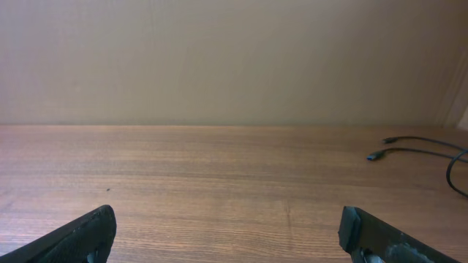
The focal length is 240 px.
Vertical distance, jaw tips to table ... 189 mm
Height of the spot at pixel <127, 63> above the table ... 167 mm
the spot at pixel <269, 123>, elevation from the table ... 0 mm
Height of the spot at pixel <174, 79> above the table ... 123 mm
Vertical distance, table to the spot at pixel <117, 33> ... 237 mm
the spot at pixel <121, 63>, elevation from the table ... 167 mm
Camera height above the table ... 261 mm
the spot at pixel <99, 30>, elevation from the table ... 247 mm
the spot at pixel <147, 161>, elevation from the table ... 0 mm
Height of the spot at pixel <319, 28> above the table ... 238 mm
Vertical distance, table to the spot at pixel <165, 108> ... 43 mm
